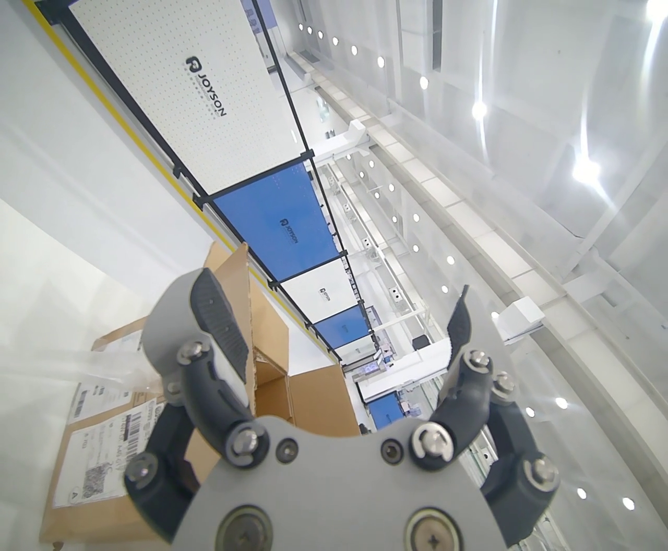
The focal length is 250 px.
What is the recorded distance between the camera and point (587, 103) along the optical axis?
4956 millimetres

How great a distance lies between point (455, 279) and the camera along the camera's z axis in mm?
9296

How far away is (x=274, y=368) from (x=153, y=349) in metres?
0.433

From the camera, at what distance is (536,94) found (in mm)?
5811

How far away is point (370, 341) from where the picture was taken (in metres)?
6.076

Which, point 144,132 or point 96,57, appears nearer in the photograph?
point 96,57

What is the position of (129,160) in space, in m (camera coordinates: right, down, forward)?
(-1.397, -0.758, 1.565)

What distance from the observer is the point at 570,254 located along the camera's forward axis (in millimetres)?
6794

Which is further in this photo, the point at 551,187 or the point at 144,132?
the point at 551,187

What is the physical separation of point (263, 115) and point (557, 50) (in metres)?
7.385

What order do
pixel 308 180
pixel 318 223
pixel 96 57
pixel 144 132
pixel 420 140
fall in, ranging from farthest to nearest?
1. pixel 420 140
2. pixel 318 223
3. pixel 308 180
4. pixel 144 132
5. pixel 96 57

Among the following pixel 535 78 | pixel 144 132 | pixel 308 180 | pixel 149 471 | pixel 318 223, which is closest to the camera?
pixel 149 471

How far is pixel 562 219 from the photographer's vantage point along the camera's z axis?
21.856 ft

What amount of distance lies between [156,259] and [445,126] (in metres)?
10.080

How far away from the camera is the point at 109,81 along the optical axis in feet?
4.940

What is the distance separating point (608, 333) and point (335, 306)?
24.140ft

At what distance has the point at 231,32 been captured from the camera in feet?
5.018

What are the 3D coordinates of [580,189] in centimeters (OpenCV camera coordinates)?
(612.9, -221.7, 596.8)

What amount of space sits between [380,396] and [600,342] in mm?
6095

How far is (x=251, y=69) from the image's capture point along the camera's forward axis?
67.82 inches

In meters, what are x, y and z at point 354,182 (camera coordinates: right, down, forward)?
(0.678, -4.360, 11.604)

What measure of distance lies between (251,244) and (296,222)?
1.951 ft

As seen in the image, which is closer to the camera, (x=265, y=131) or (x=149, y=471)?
(x=149, y=471)
